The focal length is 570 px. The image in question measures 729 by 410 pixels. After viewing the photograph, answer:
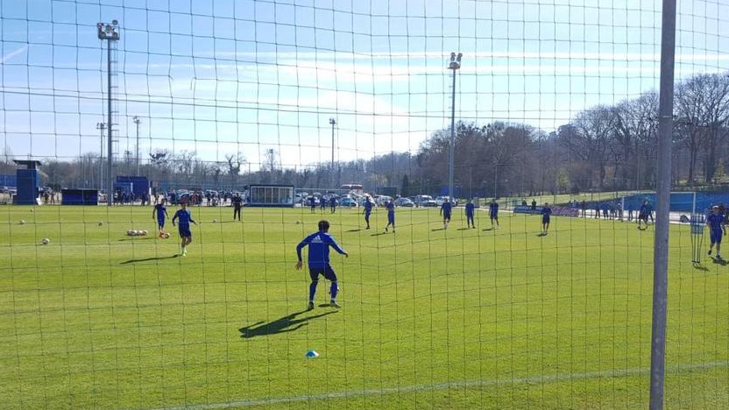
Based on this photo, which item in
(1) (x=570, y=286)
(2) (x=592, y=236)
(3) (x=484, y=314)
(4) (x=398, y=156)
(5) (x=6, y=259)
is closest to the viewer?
(4) (x=398, y=156)

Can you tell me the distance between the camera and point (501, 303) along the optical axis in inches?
429

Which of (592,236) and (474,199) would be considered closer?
(474,199)

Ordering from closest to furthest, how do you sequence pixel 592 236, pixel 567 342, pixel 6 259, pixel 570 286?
pixel 567 342 < pixel 570 286 < pixel 6 259 < pixel 592 236

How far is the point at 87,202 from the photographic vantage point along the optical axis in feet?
37.5

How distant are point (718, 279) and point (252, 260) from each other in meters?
12.6

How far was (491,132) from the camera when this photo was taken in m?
7.06

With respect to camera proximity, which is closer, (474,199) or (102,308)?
(474,199)

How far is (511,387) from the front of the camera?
20.6ft

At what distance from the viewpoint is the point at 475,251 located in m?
21.6

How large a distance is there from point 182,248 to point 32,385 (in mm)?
12708

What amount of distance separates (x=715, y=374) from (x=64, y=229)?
2882 cm

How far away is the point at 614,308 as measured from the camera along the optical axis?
10.7 metres

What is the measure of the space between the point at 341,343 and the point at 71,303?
574 cm

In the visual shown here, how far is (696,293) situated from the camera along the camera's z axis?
1252 cm

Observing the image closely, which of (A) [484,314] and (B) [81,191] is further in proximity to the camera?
(A) [484,314]

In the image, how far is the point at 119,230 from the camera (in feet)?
94.5

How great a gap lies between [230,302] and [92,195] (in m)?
4.39

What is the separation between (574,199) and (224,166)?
4.68 meters

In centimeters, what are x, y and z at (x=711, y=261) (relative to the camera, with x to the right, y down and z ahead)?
(1113, 181, 1853)

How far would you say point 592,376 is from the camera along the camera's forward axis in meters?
6.69

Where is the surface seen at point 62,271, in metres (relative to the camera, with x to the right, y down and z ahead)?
(-7.60, 1.67, 14.34)

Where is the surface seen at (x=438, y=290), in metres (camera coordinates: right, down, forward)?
(1.61, 1.86, 12.49)
